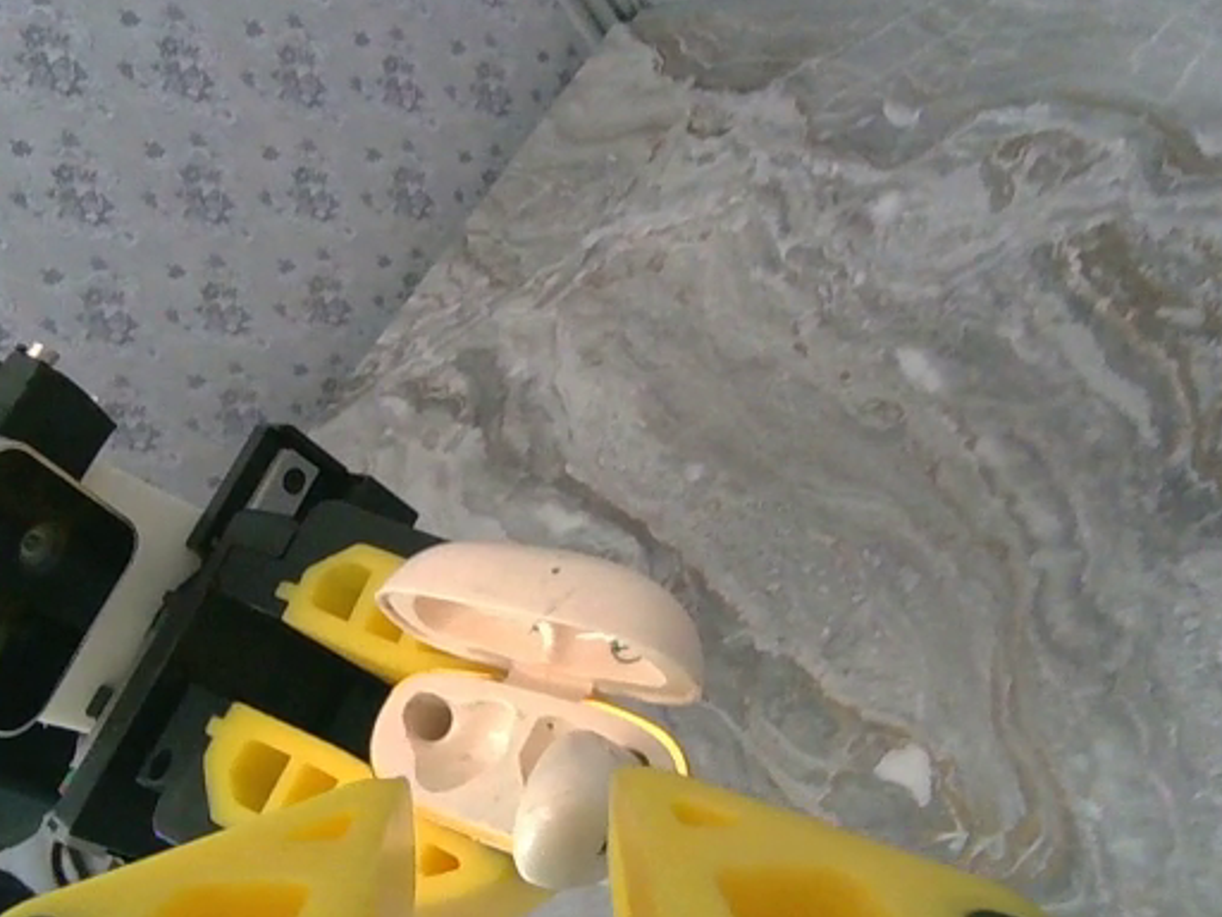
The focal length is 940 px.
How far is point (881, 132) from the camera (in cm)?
51.2
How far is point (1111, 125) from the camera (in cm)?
42.1
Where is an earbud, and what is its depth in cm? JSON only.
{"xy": [571, 810], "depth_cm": 12.7}
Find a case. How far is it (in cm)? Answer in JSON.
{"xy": [464, 739], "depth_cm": 14.8}
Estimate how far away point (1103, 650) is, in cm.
31.2
